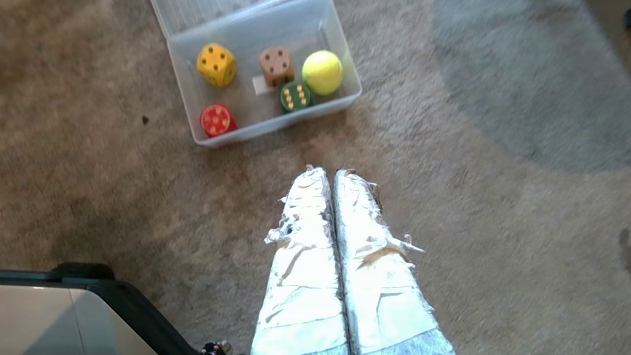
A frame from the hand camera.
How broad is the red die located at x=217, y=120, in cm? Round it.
5
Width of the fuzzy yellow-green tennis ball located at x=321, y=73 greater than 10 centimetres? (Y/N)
N
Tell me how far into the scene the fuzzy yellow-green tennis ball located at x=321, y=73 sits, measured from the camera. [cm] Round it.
61
